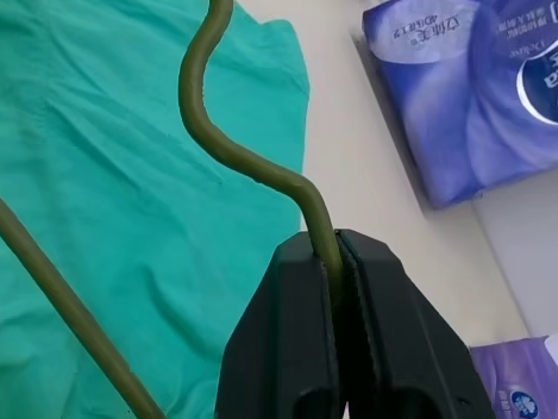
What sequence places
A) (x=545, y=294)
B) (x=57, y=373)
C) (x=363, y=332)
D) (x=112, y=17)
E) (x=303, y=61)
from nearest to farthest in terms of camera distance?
(x=363, y=332) < (x=57, y=373) < (x=112, y=17) < (x=303, y=61) < (x=545, y=294)

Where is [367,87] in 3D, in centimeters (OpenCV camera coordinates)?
(9.9, -13.7, 52.6)

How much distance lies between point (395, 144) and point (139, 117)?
0.356m

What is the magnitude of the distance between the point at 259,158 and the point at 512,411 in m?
0.472

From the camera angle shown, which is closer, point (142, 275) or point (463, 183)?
point (142, 275)

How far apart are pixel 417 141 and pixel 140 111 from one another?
336mm

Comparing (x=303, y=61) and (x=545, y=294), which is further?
(x=545, y=294)

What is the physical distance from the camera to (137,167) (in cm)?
23.0

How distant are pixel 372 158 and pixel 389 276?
413 millimetres

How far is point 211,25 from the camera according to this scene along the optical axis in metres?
0.088

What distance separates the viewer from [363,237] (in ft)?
0.294

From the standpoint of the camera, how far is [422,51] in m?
0.502

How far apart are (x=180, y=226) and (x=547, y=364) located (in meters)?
0.401

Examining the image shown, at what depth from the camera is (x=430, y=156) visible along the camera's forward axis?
0.491 meters

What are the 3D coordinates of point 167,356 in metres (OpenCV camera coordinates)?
(-0.049, 0.065, 0.208)

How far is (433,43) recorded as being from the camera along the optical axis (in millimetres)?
501

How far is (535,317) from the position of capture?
2.076 feet

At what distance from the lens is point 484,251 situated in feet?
2.055

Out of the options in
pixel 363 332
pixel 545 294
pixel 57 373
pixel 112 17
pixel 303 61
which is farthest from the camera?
pixel 545 294

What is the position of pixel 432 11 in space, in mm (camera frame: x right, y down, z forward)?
(167, -215, 504)

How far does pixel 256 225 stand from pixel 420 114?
0.937 ft

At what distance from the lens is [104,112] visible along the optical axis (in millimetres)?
222

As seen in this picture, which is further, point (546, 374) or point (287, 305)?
point (546, 374)
